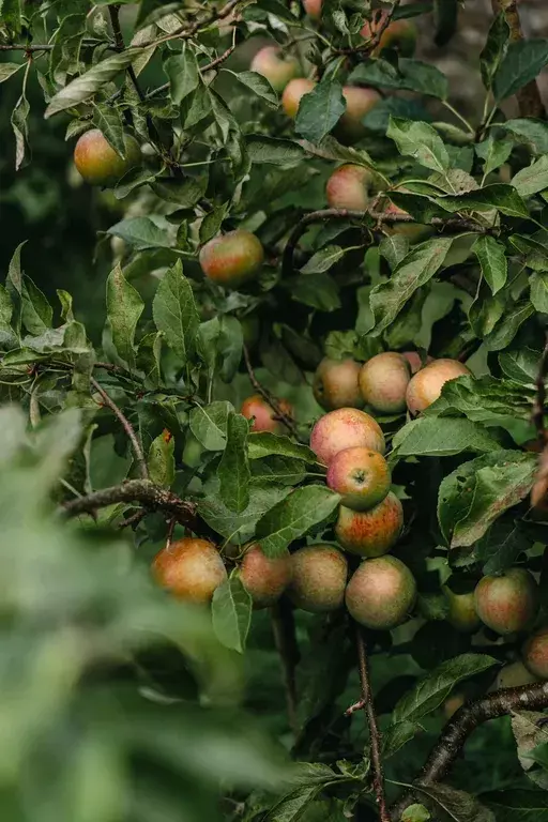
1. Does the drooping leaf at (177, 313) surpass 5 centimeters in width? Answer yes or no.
no
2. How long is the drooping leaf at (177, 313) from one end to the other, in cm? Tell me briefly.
From one end to the other, the drooping leaf at (177, 313) is roughly 8.1 centimeters.
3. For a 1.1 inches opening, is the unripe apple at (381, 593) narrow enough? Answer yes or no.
no
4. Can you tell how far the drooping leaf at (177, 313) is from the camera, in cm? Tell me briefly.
The camera sees the drooping leaf at (177, 313) at a depth of 139.7 centimeters.
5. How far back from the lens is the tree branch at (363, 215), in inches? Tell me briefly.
From where the picture was taken, the tree branch at (363, 215) is about 60.4 inches away.
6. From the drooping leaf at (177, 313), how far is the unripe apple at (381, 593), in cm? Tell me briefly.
The distance from the drooping leaf at (177, 313) to the unripe apple at (381, 593) is 30.0 centimeters.
